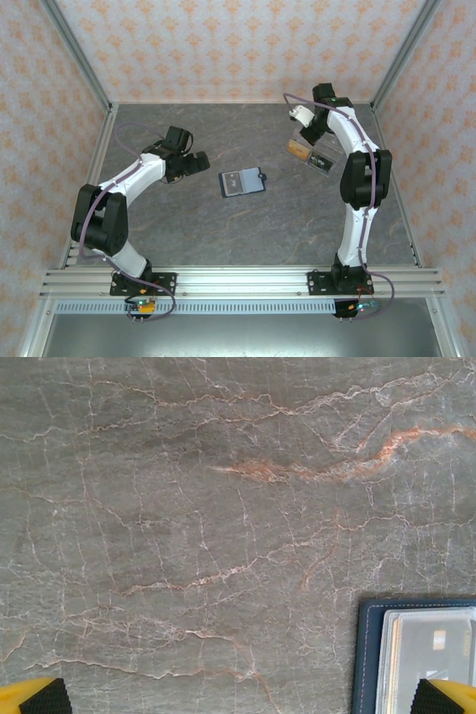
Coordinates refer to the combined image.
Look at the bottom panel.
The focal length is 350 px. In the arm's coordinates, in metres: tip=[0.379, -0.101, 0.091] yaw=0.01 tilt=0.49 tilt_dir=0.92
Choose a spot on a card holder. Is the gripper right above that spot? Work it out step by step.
Card holder: at (366, 690)
Spot straight below the gripper: (190, 627)
Error right in the image ≈ 0.095 m
Error up in the image ≈ -0.042 m
Image right, in the arm's axes = (cos(yaw), sin(yaw)) = (cos(0.01), sin(0.01)) = (1.000, 0.010)
Image up, in the arm's axes = (-sin(yaw), cos(yaw)) = (-0.010, 1.000)
Move = error right × image right + error up × image up = 0.095 × (1.000, 0.010) + (-0.042) × (-0.010, 1.000) = (0.095, -0.041) m
Target = tip + move = (0.379, -0.101) + (0.095, -0.041) = (0.474, -0.142) m
Distance to move = √(0.095² + (-0.041)²) = 0.103 m
Lined up (within 0.02 m)? 0.103 ≥ 0.02, so no
